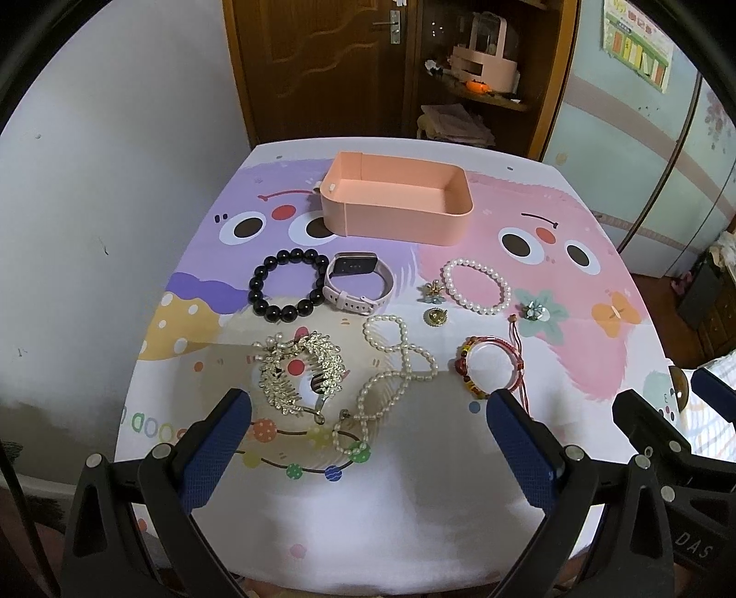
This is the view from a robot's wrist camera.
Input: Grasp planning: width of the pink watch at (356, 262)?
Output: Roughly 6.8 cm.
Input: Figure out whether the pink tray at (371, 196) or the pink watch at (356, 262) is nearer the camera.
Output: That would be the pink watch.
